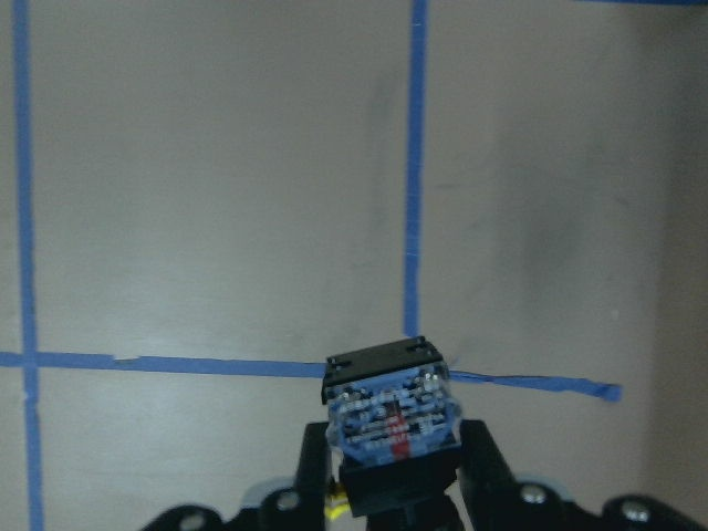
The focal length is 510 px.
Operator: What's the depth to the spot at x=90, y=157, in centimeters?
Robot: It's 31.6 centimetres away.
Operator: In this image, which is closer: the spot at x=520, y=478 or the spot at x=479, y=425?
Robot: It looks like the spot at x=479, y=425 is nearer.
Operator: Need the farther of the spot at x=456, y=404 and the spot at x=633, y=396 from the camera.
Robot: My answer is the spot at x=633, y=396.
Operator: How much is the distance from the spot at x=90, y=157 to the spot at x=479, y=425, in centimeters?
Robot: 28.3 centimetres
